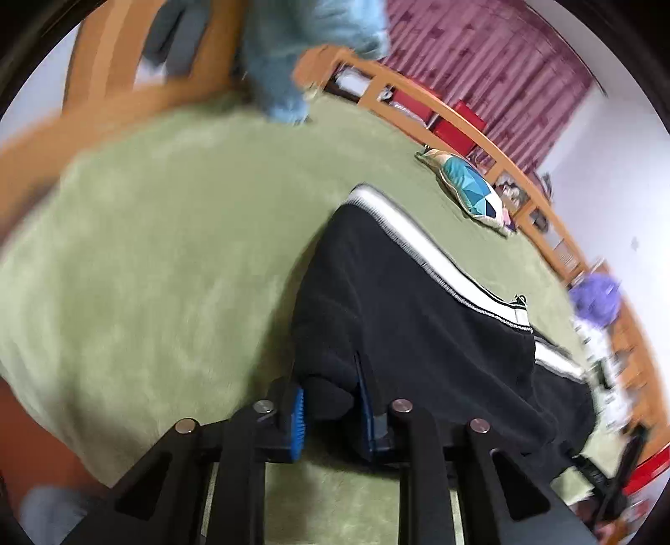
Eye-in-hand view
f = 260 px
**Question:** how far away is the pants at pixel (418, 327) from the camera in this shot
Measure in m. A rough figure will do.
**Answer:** I'd say 0.21 m.

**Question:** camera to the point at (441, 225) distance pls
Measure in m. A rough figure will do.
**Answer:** Maybe 0.45 m.

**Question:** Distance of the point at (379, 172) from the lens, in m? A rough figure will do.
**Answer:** Looks like 0.47 m.

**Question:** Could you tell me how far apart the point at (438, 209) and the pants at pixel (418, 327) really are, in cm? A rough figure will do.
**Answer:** ~40 cm

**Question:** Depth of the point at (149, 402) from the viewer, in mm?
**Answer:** 92 mm from the camera.

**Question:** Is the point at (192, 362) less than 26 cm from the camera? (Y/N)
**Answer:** Y.

